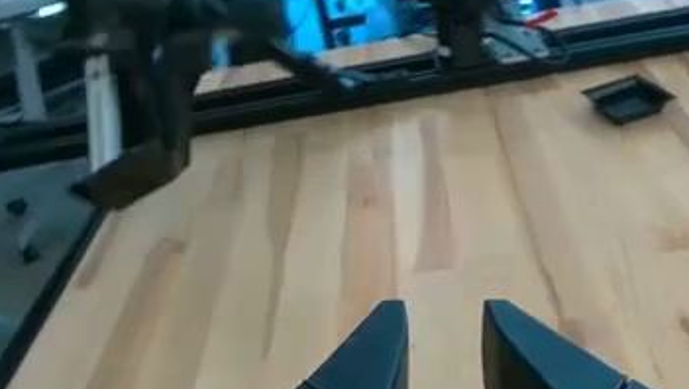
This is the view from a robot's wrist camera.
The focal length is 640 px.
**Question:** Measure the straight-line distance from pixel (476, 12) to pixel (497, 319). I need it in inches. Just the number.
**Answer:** 23.4

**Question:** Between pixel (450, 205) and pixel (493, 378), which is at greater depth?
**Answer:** pixel (450, 205)

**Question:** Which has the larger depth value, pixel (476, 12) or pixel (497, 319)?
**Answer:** pixel (476, 12)

